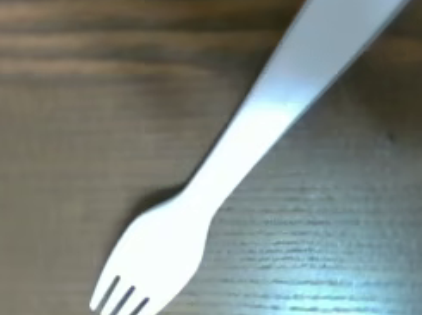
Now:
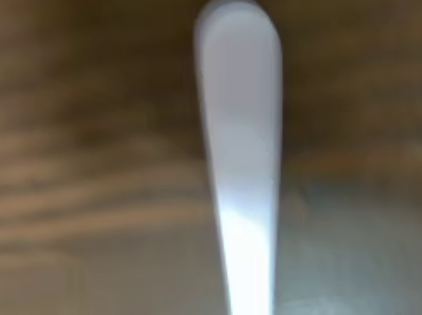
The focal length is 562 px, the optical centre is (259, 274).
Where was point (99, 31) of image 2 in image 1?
out of view
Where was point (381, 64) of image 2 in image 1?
out of view
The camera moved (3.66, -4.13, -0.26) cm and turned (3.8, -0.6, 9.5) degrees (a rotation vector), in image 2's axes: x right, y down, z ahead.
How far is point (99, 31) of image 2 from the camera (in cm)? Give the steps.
Same point in image 1: out of view, so can't triangulate
Depth by eye ≈ 16.0 cm
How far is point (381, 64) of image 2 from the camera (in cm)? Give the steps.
Same point in image 1: out of view, so can't triangulate
Depth by eye ≈ 15.6 cm
